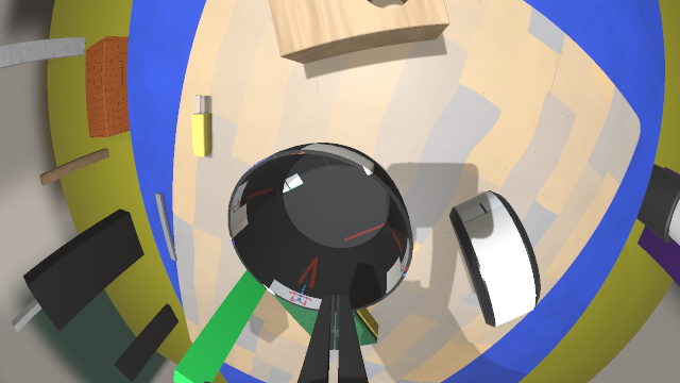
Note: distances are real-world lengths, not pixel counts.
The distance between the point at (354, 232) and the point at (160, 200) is 21cm.
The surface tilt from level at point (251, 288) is 90 deg.
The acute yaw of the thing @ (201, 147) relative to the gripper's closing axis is 85 deg.
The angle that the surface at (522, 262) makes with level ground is 33 deg.
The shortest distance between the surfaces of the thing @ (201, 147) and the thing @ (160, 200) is 9cm.
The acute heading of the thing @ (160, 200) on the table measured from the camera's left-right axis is 83 deg.
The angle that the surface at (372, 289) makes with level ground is 86 deg.
